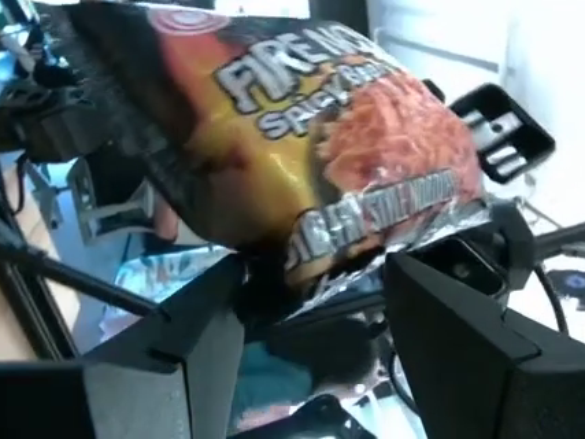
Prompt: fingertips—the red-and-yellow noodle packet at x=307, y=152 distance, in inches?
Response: 1.2

